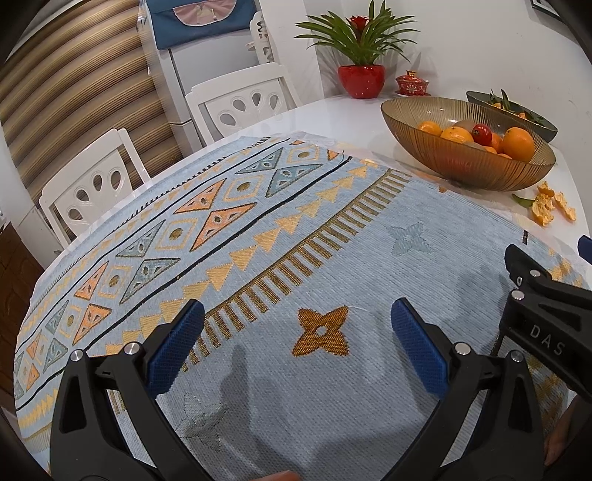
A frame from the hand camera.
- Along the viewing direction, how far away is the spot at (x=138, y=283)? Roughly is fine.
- 20 centimetres
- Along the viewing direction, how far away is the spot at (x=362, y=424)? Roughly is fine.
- 9 centimetres
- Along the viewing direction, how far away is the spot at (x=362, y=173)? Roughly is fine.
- 25 centimetres
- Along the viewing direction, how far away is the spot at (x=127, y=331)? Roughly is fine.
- 15 centimetres
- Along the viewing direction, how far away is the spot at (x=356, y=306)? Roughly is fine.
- 14 centimetres
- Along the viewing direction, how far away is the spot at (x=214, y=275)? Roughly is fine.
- 19 centimetres
